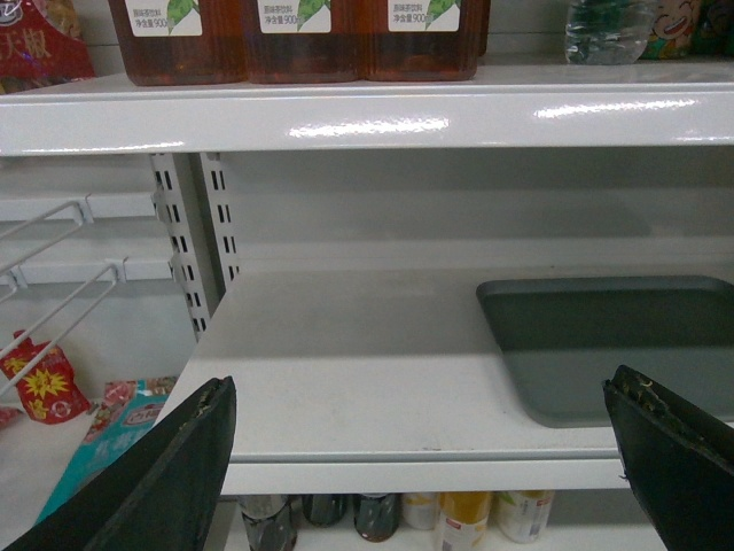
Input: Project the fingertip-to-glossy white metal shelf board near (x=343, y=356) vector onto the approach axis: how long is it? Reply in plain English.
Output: 33.3 centimeters ahead.
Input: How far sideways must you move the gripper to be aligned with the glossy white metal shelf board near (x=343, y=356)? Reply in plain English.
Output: Roughly 4.4 centimeters to the left.
